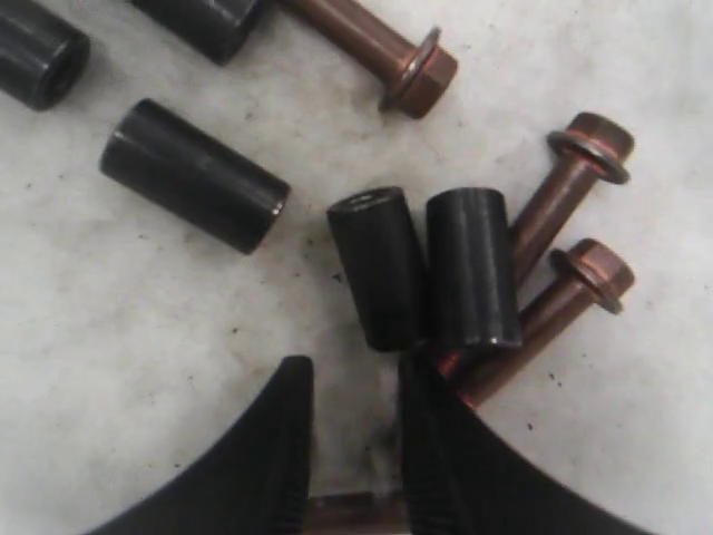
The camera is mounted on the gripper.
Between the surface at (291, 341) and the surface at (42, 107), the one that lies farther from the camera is the surface at (291, 341).
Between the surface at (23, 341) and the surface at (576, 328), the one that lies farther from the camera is the surface at (576, 328).
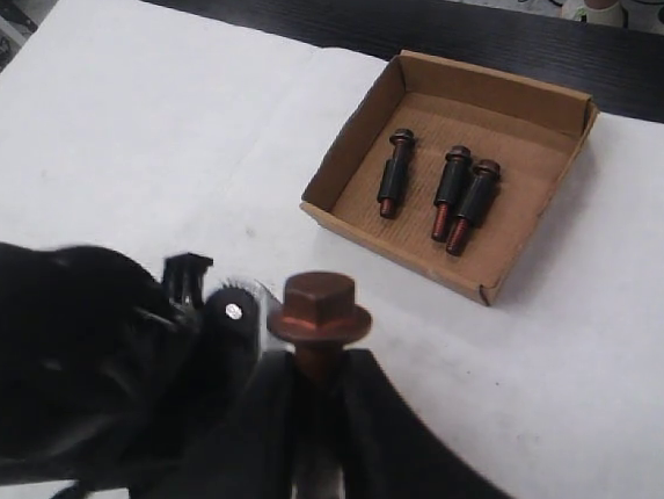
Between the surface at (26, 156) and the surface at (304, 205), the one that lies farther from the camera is the surface at (26, 156).
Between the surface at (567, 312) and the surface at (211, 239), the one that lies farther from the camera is the surface at (211, 239).
